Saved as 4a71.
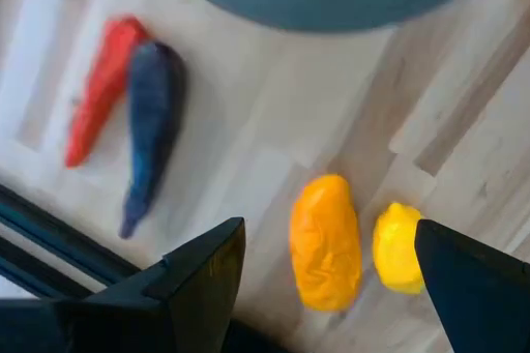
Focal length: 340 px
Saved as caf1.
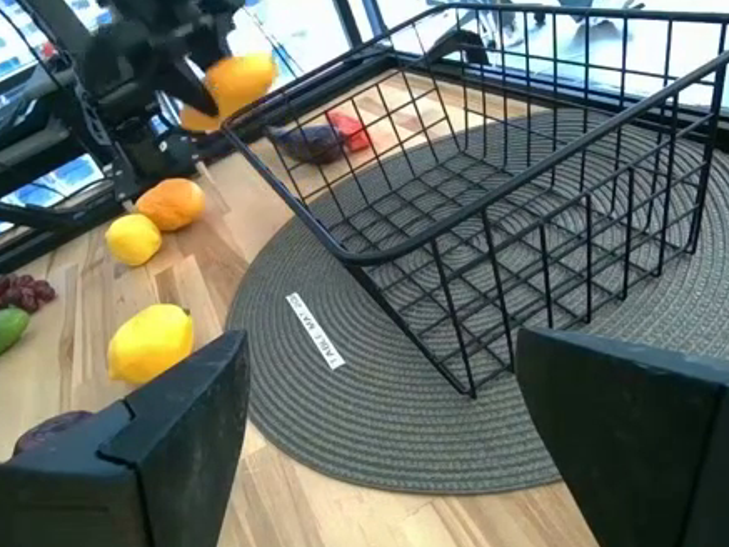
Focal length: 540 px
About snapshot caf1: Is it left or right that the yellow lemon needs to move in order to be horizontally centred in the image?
Right
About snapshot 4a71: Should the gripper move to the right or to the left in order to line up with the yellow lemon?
Right
